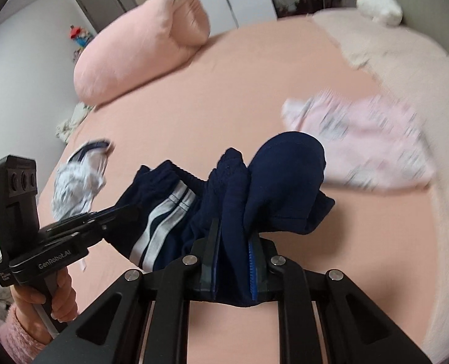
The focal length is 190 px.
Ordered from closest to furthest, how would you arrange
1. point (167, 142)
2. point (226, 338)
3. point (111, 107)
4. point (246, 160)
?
point (226, 338), point (246, 160), point (167, 142), point (111, 107)

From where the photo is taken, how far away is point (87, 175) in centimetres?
47.2

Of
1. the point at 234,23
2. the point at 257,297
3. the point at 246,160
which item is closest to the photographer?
the point at 257,297

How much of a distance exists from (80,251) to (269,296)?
16.3cm

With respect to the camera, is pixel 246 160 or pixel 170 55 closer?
pixel 246 160

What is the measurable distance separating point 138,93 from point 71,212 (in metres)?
0.647

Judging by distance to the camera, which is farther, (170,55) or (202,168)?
(170,55)

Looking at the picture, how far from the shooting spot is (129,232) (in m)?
0.198

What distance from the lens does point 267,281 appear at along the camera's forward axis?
6.7 cm

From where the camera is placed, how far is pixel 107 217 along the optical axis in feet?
0.589

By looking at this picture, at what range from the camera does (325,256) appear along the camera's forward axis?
0.672 feet

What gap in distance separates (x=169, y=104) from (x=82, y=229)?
1.784 ft

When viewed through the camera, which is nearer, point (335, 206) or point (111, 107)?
point (335, 206)

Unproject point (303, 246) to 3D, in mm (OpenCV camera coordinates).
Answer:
(103, 86, 224)

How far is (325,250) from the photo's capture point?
209mm

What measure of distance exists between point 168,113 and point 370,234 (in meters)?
0.586

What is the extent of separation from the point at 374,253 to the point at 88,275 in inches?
22.42

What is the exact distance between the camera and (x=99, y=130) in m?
0.774

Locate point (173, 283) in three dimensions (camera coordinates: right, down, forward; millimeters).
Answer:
(-19, 38, 62)

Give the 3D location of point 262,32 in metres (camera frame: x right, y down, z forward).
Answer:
(0.187, -0.767, 0.737)

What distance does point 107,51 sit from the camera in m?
0.619

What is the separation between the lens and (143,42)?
587 millimetres

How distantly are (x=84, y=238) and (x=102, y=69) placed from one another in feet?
3.165
